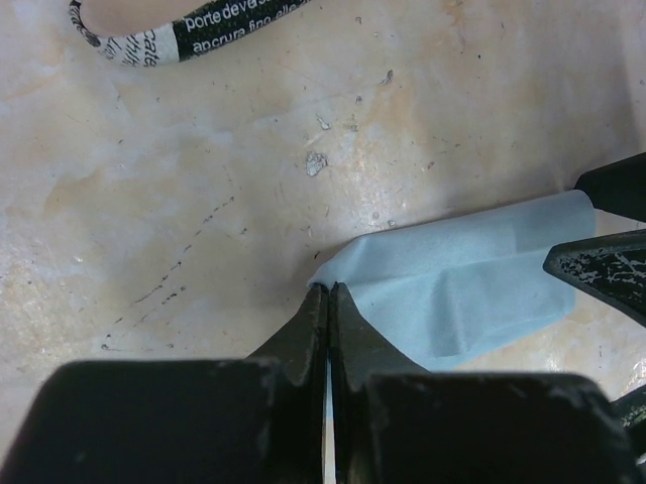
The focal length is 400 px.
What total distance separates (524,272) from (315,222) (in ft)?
0.318

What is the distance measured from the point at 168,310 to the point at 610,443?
5.26 inches

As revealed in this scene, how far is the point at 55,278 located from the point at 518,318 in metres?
0.183

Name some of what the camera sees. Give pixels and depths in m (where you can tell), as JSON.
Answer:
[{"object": "blue cloth", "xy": [454, 287], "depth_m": 0.165}, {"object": "curved black-and-white band", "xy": [192, 25]}]

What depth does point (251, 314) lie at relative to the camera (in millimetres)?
147

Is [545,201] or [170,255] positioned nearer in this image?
[170,255]

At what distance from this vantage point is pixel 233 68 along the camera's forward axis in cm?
13.3

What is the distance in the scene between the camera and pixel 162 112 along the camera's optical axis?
0.129 meters

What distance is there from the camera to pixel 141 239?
13.3cm

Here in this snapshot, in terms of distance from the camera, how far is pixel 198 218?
137mm

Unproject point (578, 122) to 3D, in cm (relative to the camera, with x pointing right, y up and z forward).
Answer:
(11.4, 5.4, 17.7)

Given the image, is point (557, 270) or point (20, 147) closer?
point (20, 147)

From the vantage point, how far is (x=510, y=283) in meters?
0.173

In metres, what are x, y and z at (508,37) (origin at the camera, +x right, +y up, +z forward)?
(0.074, 0.084, 0.161)

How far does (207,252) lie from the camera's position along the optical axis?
0.457ft

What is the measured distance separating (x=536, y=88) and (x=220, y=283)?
0.154 meters

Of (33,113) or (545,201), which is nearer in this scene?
(33,113)

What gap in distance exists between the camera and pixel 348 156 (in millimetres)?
149
